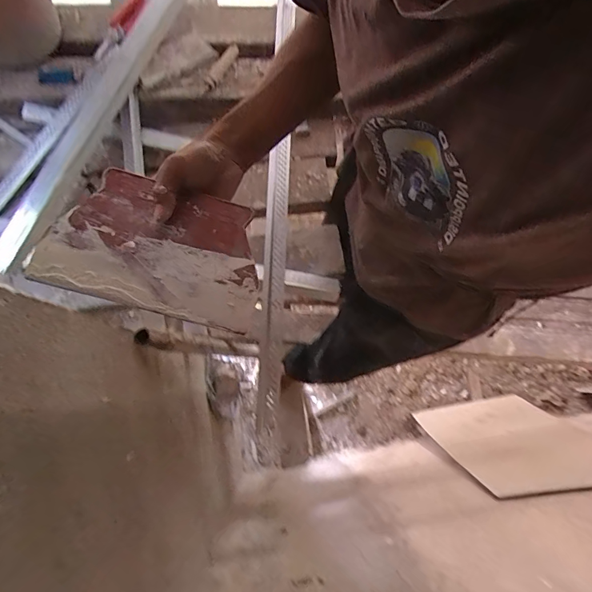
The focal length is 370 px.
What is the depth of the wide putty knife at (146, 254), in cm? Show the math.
Opposite edges: (33, 248), (255, 310)
Real size parallel to the image plane: about 24.1 cm
Apparent size = sqrt((255 - 33)^2 + (310 - 248)^2) = 230 px
Depth = focal length * real size / apparent size = 370 * 24.1 / 230 = 38.8 cm
